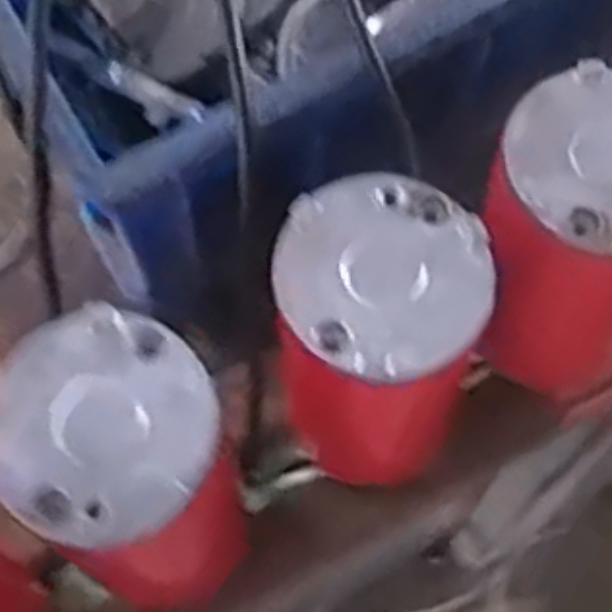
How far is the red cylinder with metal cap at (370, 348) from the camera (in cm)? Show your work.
Edges: (384, 172), (384, 484)
Actual size ≈ 13.0 cm
Size in the image = 484 - 172 = 312 px
Focal length ≈ 1090 px
Distance = focal length · actual size / size in the image = 1090 · 13.0 / 312 = 45.4 cm
